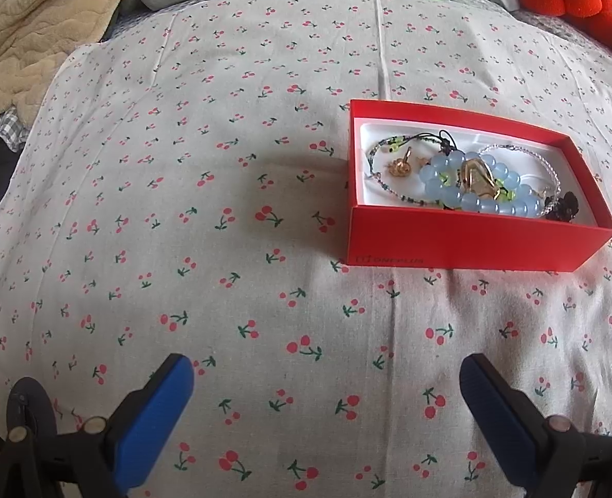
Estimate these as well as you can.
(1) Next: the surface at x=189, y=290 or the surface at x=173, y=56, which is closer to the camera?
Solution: The surface at x=189, y=290
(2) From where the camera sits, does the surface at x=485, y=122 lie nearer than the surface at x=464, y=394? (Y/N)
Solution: N
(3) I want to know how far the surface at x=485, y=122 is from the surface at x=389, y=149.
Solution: 0.077 metres
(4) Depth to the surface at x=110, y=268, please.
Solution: 0.200 metres
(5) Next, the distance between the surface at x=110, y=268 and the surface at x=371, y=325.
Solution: 0.184 metres
